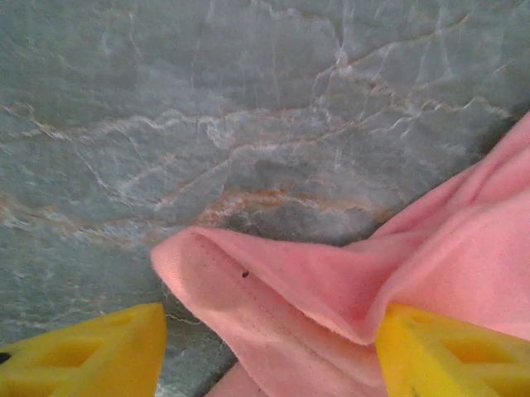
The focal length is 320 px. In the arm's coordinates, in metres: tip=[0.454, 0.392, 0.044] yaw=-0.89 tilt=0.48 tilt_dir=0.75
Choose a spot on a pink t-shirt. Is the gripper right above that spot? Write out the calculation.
Pink t-shirt: at (315, 289)
Spot straight below the gripper: (269, 314)
Gap right in the picture ≈ 0.013 m
Gap up in the picture ≈ 0.007 m
Picture right, in the arm's axes = (cos(yaw), sin(yaw)) = (cos(-0.89), sin(-0.89)) = (0.629, -0.777)
Picture up, in the arm's axes = (-sin(yaw), cos(yaw)) = (0.777, 0.629)
Move = gap right * picture right + gap up * picture up = 0.013 * (0.629, -0.777) + 0.007 * (0.777, 0.629) = (0.014, -0.006) m
New position = tip + move = (0.454, 0.392) + (0.014, -0.006) = (0.468, 0.386) m
Length of the move = sqrt(0.014^2 + (-0.006)^2) = 0.015 m
Lined up (within 0.02 m)? 0.015 < 0.02, so yes
